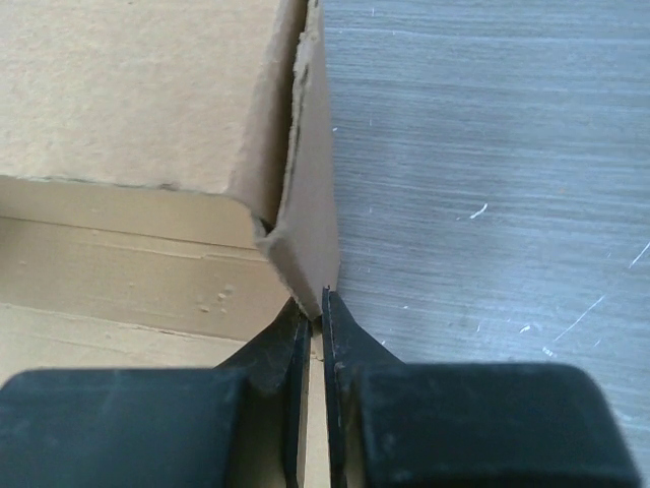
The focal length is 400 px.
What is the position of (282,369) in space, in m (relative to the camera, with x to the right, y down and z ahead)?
(-0.007, 0.023, 0.077)

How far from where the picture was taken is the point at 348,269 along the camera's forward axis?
246 mm

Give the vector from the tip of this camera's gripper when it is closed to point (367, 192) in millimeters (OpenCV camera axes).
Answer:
(32, -53, 98)

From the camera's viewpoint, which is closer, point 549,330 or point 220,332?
point 549,330

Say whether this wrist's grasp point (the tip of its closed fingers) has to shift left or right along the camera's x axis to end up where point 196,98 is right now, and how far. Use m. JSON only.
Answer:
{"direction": "left", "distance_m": 0.021}

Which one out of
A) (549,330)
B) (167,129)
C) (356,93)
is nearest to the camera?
(167,129)

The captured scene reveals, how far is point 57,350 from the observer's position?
0.865ft

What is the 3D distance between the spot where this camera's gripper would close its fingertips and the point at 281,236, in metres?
0.073

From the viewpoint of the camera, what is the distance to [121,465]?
29 mm

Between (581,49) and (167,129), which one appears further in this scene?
(581,49)

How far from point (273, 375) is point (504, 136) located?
0.730 ft

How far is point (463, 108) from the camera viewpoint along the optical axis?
0.794 feet

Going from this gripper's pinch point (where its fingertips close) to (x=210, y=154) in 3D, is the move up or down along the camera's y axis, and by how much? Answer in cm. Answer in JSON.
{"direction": "up", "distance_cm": 3.4}

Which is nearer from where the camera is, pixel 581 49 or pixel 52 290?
pixel 581 49

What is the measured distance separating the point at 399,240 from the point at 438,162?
53 millimetres

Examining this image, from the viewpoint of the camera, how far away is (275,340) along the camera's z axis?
0.095 meters

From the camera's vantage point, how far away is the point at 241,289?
0.254m

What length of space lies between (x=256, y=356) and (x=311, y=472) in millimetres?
186

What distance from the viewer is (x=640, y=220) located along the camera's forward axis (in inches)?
8.78

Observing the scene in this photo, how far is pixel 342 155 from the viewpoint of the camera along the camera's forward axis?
25.1 cm

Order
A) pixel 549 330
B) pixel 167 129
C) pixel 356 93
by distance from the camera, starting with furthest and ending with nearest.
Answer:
pixel 356 93 > pixel 549 330 > pixel 167 129

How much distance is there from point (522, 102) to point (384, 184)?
0.312 ft

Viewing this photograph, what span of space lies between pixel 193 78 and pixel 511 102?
0.725ft

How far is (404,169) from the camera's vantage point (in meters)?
0.245

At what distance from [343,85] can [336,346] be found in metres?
0.207

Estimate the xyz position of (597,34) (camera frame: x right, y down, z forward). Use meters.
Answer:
(0.164, -0.126, 0.233)

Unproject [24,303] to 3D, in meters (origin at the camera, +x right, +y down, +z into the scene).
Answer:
(-0.197, 0.037, 0.263)
